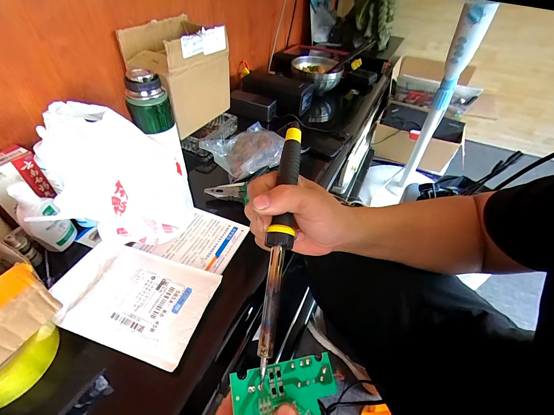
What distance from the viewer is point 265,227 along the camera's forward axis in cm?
23.3

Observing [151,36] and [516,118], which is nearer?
[151,36]

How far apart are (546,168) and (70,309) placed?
208.0 centimetres

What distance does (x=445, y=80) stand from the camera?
81.0 centimetres

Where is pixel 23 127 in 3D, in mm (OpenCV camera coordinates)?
(-388, -123, 412)

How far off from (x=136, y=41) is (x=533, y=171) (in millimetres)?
1923

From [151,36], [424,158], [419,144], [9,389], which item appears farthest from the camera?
[424,158]

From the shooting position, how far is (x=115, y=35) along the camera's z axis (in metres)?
0.49

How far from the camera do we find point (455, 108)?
3.825 ft

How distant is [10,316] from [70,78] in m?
0.39

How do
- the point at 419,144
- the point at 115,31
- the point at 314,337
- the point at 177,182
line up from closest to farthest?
the point at 177,182
the point at 115,31
the point at 314,337
the point at 419,144

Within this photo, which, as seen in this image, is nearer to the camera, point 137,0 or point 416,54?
point 137,0

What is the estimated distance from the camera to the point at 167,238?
40.4 centimetres

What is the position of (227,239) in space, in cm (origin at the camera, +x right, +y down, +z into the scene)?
(-8.3, 5.4, 44.9)

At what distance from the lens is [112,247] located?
416 mm

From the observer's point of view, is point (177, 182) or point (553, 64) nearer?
point (177, 182)

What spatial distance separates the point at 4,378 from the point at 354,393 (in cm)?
66.3

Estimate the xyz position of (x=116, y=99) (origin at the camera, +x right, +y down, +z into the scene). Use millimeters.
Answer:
(-316, -212, 528)

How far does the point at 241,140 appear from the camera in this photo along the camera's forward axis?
0.59 m

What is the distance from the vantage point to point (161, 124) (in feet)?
1.45

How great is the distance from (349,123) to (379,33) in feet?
1.08

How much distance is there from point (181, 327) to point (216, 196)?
241 millimetres

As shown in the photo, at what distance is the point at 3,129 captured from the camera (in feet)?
1.30
